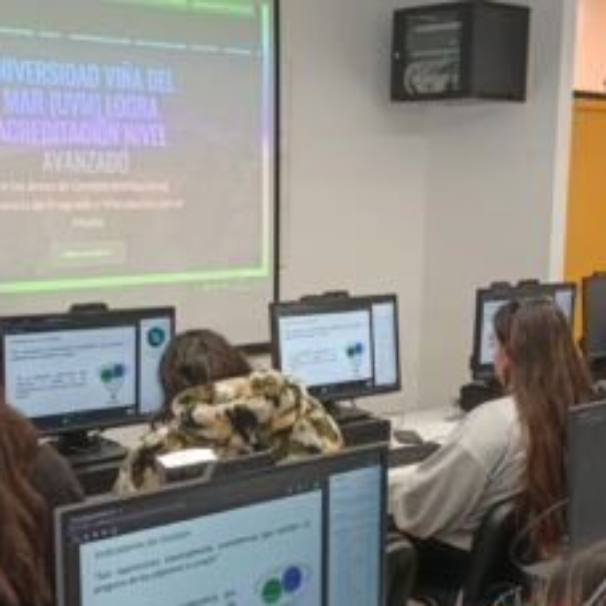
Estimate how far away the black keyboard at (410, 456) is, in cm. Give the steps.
Edges: (388, 454), (440, 446)
Real size ≈ 17.6 cm
Size in pixels = √((440 − 388)² + (454 − 446)²) = 53 px
Focal length ≈ 1180 px
Distance = focal length × real size ÷ size in pixels = 1180 × 17.6 ÷ 53 = 391.8 cm
